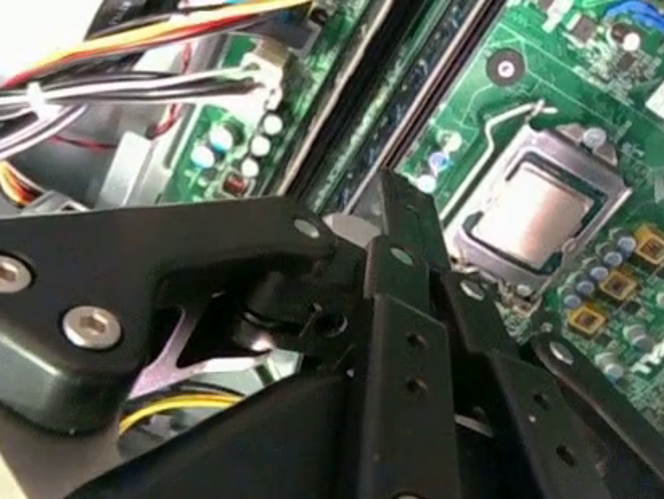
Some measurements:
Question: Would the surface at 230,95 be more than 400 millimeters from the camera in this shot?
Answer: no

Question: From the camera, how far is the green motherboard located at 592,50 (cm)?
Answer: 19.8 centimeters

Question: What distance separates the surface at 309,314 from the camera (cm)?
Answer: 11.4 centimeters

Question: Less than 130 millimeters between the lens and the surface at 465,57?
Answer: no

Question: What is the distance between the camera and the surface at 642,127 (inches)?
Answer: 8.2 inches

